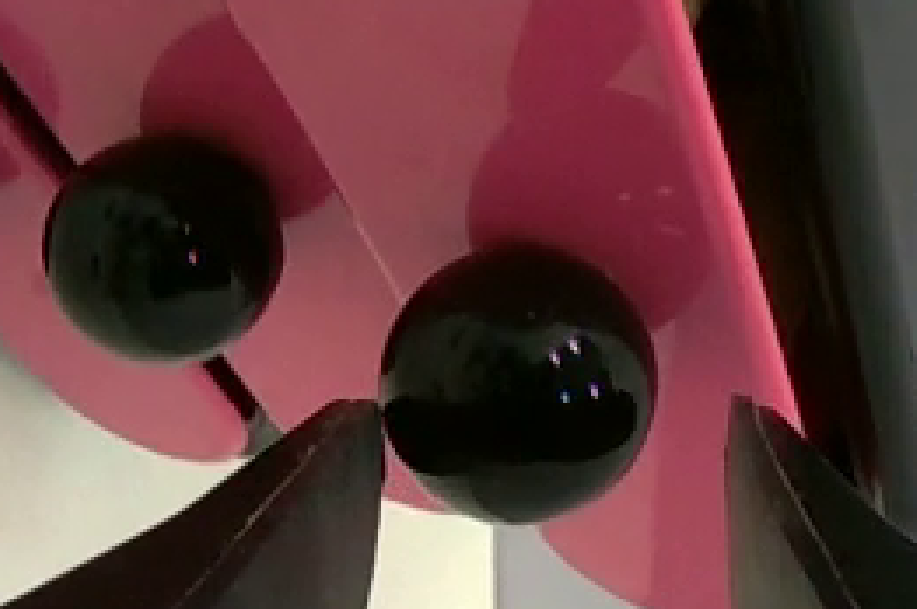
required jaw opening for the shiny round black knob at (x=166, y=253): 3 cm.
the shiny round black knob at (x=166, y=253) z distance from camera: 17 cm.
